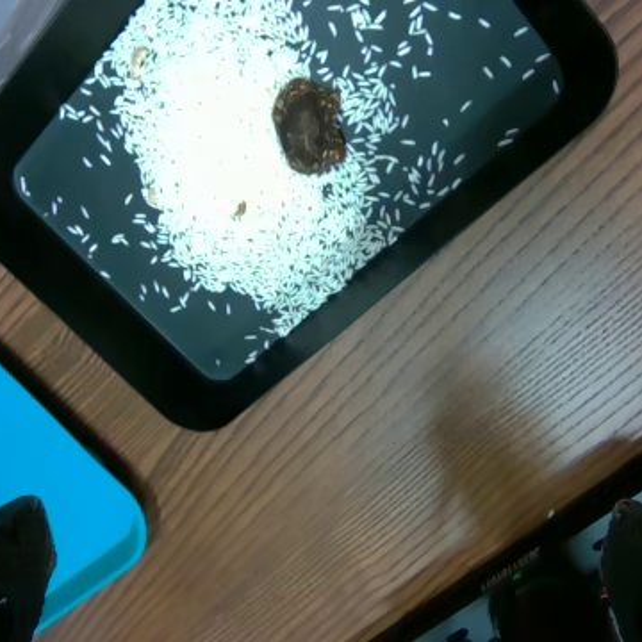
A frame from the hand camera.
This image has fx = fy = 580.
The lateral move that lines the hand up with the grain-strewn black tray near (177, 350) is 0.088m to the left.
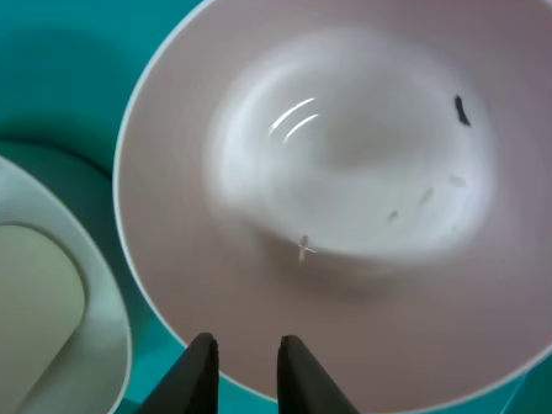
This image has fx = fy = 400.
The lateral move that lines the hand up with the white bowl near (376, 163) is 0.044m to the right.
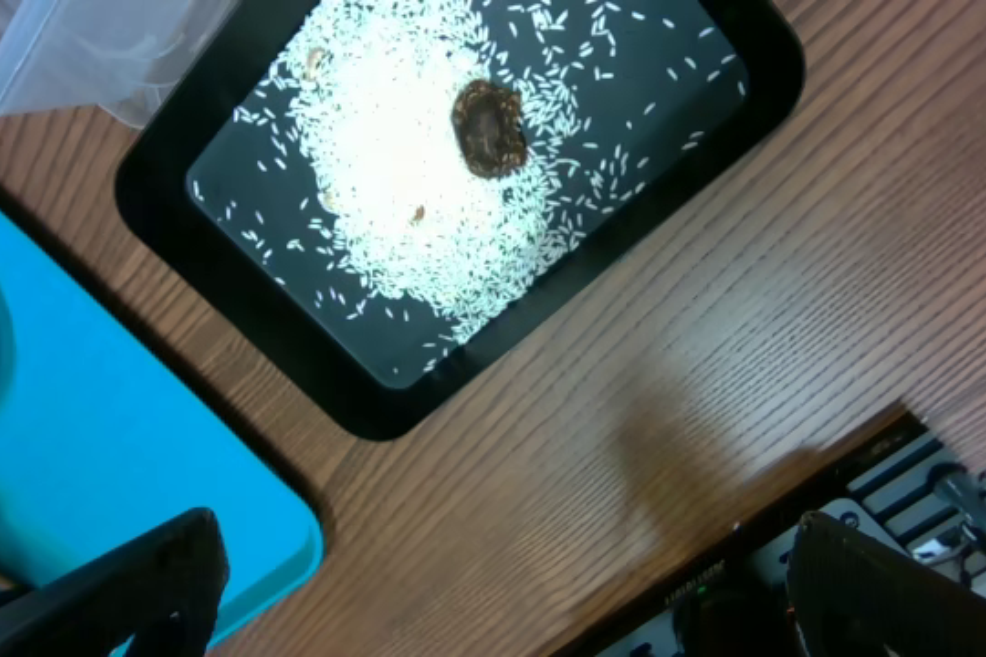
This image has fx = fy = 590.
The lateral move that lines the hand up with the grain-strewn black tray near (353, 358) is 0.088m to the left.
